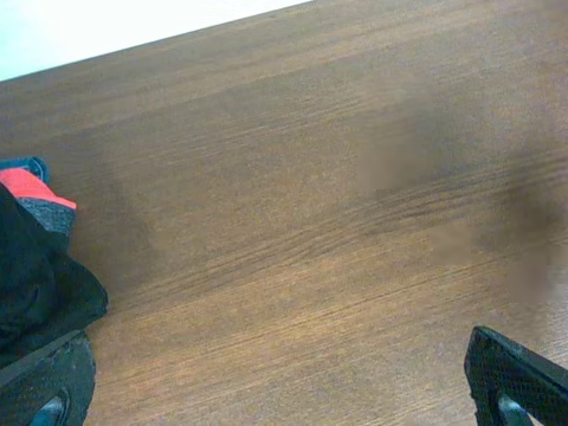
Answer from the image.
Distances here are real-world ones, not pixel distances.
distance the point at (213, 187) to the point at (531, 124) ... 400 mm
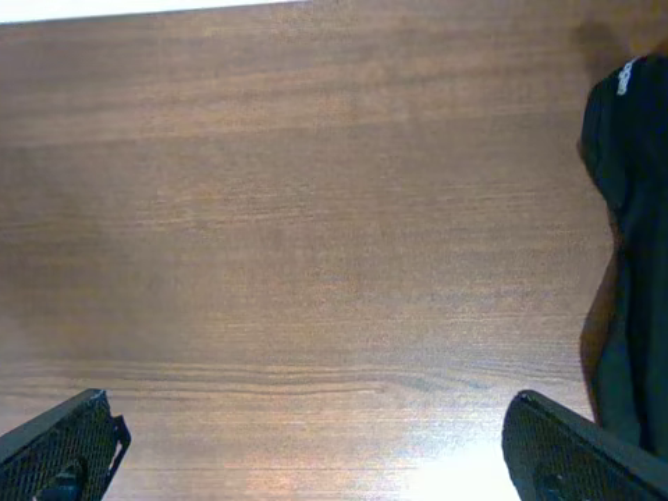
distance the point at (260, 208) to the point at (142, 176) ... 134 mm
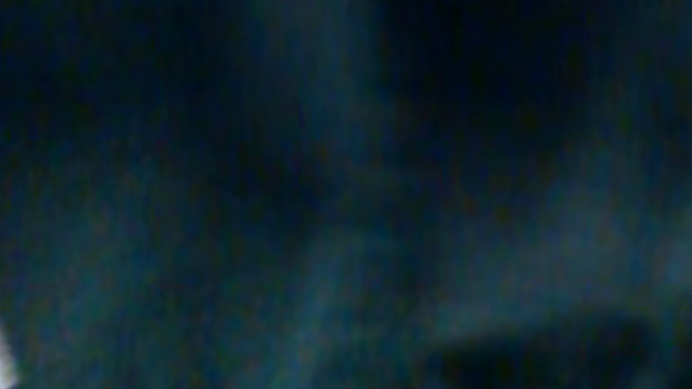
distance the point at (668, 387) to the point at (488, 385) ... 29 mm
